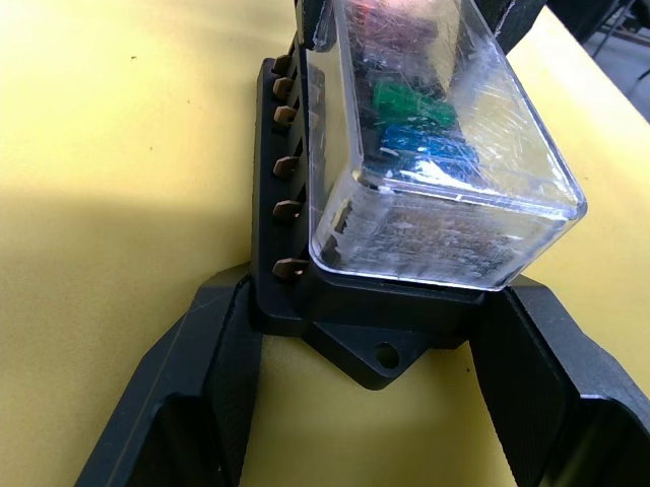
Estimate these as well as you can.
### Give the depth of pixel (218, 280) relative to the camera. In m, please. Reply in plain English.
Pixel (218, 280) is at a depth of 0.08 m.

### how far away is the fuse box at (350, 340) from the camera in this shot
In m, please. Reply in plain English.
The depth of the fuse box at (350, 340) is 0.08 m.

### the camera and pixel (448, 366) more than 0.06 m apart? Write 1 for yes and 0 for no.
1

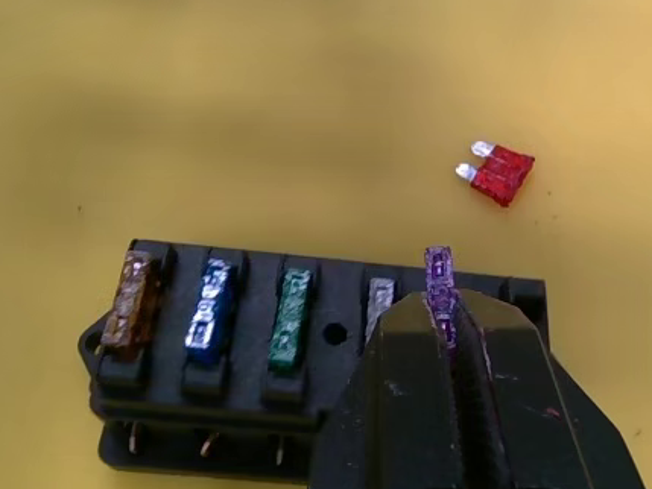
### Give the depth of pixel (506, 427) relative to the camera. In m, please. Reply in plain English.
Pixel (506, 427) is at a depth of 0.06 m.

### how far away is the purple fuse at (438, 275) from the camera in this shot
In m, please. Reply in plain English.
The depth of the purple fuse at (438, 275) is 0.10 m.

### the camera and pixel (227, 266) more than 0.3 m apart? Write 1 for yes and 0 for no.
0

